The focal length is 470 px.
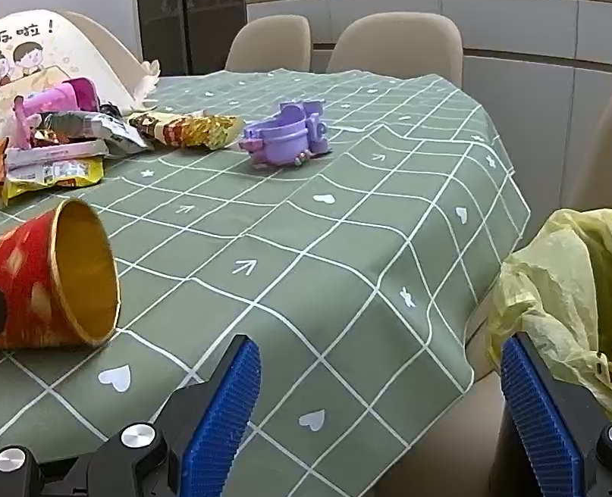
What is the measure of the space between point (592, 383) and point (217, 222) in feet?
0.850

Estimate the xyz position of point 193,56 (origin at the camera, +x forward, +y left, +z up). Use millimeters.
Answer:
(2025, 552, 880)

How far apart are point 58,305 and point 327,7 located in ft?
5.148

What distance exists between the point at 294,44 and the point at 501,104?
67.0cm

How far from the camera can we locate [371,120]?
1.698 ft

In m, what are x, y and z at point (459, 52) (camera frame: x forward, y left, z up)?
(1.010, -0.356, 0.470)

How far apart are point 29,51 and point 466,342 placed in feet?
2.469

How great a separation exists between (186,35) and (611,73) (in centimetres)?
178.7

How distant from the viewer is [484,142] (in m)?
0.433

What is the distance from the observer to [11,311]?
0.602 ft

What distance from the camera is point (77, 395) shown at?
182 mm

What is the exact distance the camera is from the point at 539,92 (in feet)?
3.814

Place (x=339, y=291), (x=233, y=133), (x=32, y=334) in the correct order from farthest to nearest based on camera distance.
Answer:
1. (x=233, y=133)
2. (x=339, y=291)
3. (x=32, y=334)

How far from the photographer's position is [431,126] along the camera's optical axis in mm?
488

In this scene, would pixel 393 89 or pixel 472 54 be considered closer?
pixel 393 89

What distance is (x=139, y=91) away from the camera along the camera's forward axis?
907mm

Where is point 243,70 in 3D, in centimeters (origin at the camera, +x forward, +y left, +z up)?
(151.8, 22.9, 60.0)

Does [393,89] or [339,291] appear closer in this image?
[339,291]

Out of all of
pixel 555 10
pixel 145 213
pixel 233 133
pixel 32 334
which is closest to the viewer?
pixel 32 334

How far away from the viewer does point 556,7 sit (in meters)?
1.027

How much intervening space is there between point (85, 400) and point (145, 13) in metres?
2.433

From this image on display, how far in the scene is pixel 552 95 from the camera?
44.98 inches

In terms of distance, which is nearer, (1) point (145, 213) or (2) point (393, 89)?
(1) point (145, 213)
